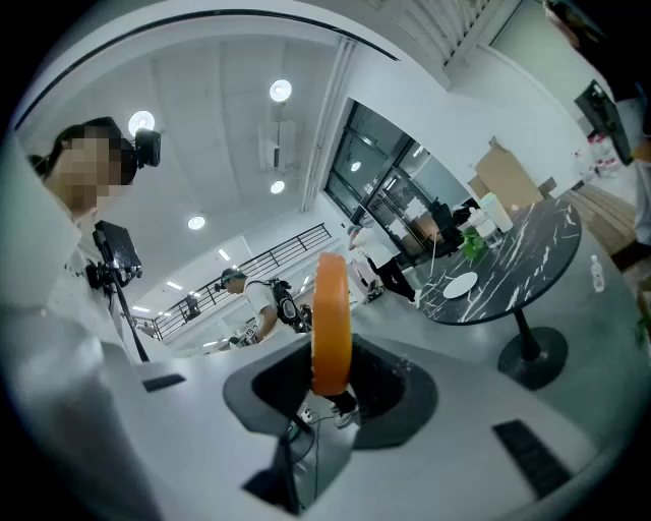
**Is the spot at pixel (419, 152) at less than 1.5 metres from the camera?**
No

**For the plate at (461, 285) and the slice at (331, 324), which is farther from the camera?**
plate

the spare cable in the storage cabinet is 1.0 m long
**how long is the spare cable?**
1.0 m

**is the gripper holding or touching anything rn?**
Yes, it looks like it's holding an upright orange piece with a rounded top.

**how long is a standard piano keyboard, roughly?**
A full 88-key piano keyboard is about 1.2 m long.

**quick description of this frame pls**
A wide fisheye view of a bright white indoor space with several people, a dark marbled table on the right and an upright orange object in the middle by the gripper.

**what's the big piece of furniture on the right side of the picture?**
a round dark marbled table

